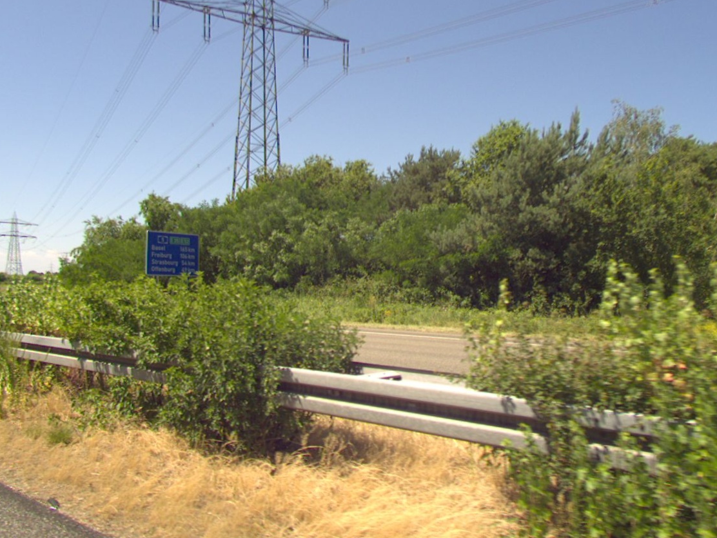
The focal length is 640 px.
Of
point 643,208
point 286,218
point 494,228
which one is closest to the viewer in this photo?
point 643,208

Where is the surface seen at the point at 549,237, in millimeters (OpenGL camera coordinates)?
(8596, 1397, -29477)

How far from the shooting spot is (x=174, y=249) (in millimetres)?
41498

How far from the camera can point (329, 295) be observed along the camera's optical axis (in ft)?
114

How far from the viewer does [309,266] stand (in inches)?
1459

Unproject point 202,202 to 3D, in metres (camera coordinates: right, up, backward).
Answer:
(-11.75, 4.82, -47.78)

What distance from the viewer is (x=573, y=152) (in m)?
28.6

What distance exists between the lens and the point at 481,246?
2839 cm

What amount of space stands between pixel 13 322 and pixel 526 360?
654 cm

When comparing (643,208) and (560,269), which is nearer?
(643,208)

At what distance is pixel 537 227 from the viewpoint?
30.3m

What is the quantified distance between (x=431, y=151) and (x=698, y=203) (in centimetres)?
2598

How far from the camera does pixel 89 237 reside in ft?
192

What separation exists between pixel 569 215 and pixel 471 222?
167 inches

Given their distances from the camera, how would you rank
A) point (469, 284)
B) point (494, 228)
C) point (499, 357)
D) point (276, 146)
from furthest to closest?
point (276, 146), point (469, 284), point (494, 228), point (499, 357)

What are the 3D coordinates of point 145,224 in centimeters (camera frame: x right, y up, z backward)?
(-1755, 360, -5218)

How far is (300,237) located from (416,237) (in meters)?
7.22

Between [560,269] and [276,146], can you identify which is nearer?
[560,269]

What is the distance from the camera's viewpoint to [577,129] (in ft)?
94.5

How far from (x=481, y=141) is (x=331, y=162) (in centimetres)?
1681

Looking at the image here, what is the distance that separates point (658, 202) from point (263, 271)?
22364 mm

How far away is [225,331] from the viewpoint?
608cm

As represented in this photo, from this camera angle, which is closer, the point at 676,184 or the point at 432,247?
the point at 676,184
